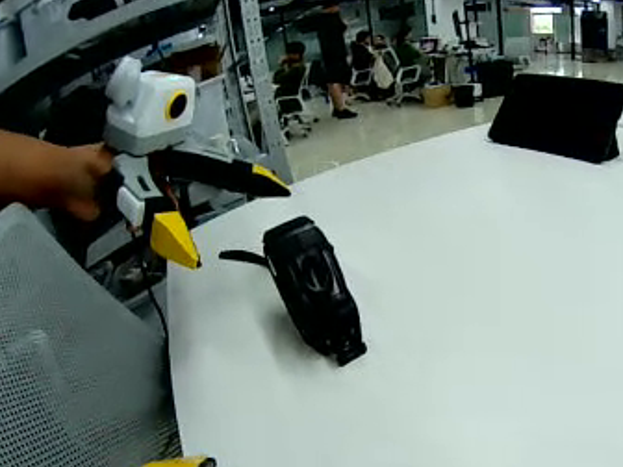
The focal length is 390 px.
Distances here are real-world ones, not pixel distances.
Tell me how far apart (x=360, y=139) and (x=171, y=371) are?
12.291 ft

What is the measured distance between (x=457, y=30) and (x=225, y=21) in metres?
4.94

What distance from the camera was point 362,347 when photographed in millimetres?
271

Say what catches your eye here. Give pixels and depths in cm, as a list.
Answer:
- tape measure (310,288): 27.2 cm

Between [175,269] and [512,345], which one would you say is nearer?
[512,345]

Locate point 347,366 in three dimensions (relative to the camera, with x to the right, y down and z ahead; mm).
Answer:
(23, 93, 265)

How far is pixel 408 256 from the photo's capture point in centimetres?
36.9

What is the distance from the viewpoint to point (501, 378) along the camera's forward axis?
21.0cm

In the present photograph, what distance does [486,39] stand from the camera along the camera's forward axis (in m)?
5.06

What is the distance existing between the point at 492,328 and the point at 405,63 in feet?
18.16

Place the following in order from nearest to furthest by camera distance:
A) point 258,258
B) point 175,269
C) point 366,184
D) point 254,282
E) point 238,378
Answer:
point 238,378 < point 254,282 < point 258,258 < point 175,269 < point 366,184

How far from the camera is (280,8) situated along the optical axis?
5.87 metres

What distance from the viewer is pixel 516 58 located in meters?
4.77

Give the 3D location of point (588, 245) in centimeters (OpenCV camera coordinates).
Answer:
(25.5, 0.6, 30.0)

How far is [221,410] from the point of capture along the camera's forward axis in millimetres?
263

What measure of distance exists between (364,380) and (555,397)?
125 mm

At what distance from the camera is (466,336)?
25.3cm

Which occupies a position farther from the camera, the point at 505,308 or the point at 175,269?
the point at 175,269
